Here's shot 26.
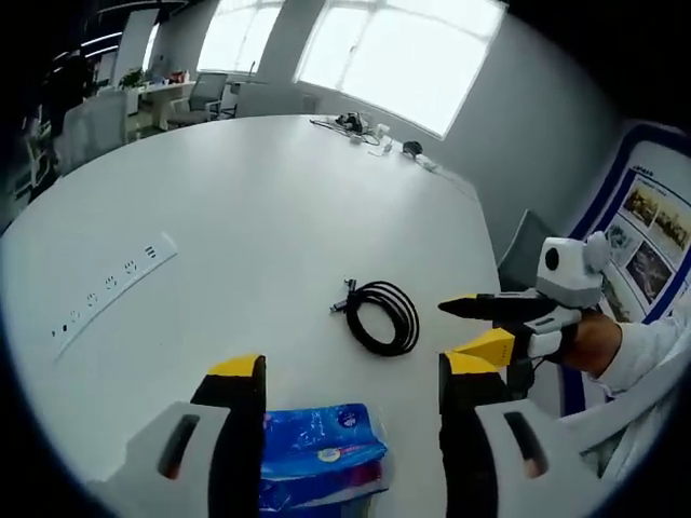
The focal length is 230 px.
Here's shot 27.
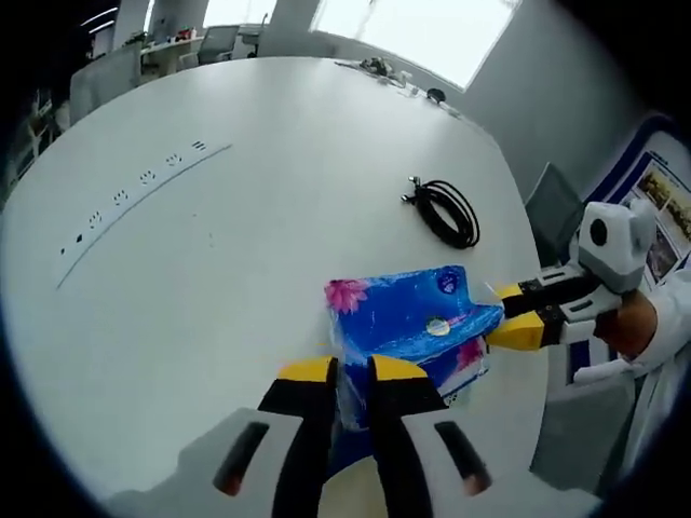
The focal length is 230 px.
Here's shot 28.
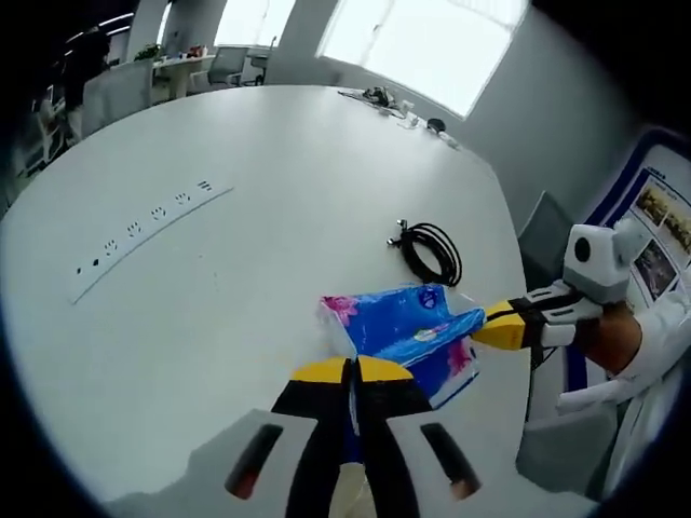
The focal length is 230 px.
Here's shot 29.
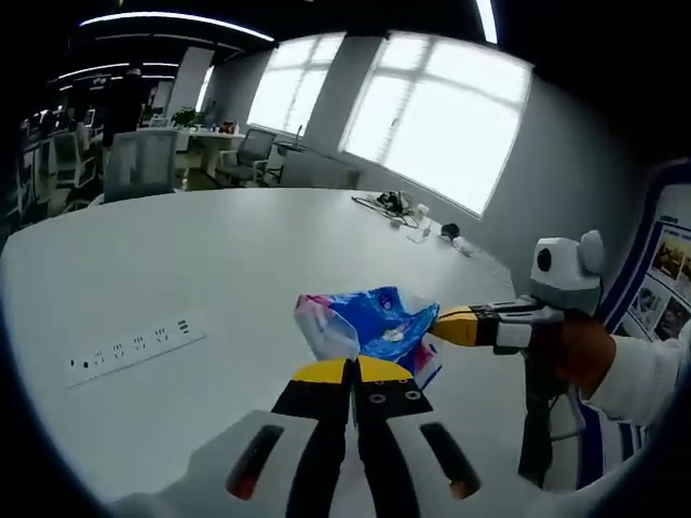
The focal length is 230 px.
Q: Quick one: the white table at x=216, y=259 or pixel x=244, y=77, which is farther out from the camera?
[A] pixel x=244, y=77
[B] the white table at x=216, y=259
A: A
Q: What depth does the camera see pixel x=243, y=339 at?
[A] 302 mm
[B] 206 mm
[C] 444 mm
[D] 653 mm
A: A
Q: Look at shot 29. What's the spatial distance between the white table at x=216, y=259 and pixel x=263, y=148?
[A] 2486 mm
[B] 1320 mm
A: A
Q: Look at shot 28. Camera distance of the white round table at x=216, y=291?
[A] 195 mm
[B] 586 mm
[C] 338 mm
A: A
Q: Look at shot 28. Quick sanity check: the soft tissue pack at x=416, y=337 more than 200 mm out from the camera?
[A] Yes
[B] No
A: B
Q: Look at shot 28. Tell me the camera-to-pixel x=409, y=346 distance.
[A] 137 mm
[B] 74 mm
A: A
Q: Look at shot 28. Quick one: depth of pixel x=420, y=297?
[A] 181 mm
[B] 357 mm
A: A
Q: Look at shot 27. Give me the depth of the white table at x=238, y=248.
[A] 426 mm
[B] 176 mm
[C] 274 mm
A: B
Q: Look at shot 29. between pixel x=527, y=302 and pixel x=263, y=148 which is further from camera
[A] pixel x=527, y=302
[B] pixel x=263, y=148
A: B
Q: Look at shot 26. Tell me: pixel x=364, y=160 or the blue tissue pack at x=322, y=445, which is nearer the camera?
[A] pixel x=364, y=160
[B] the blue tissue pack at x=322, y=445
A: B
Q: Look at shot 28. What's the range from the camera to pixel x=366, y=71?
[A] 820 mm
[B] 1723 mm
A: B
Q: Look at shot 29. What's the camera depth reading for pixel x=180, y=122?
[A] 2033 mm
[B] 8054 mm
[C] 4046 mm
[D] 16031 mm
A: A
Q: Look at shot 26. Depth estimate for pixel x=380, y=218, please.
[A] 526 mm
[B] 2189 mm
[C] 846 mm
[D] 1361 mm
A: A
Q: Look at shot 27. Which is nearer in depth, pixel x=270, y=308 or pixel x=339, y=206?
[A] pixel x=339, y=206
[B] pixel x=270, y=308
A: B
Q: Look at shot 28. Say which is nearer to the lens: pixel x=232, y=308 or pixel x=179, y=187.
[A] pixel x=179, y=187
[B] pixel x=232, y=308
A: B
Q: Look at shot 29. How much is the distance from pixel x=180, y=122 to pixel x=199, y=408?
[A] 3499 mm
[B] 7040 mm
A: A
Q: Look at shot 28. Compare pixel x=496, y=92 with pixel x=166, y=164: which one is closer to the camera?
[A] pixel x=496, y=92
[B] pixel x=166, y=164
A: B
